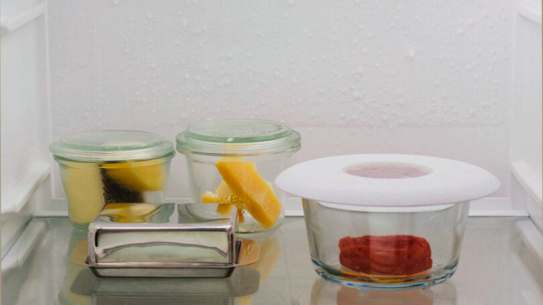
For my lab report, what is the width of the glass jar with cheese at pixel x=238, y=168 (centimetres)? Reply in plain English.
My estimate is 11.2 centimetres.
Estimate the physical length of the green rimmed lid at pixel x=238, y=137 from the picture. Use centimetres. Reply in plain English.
Approximately 11.0 centimetres.
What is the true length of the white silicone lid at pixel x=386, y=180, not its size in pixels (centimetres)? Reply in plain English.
Roughly 17.2 centimetres.
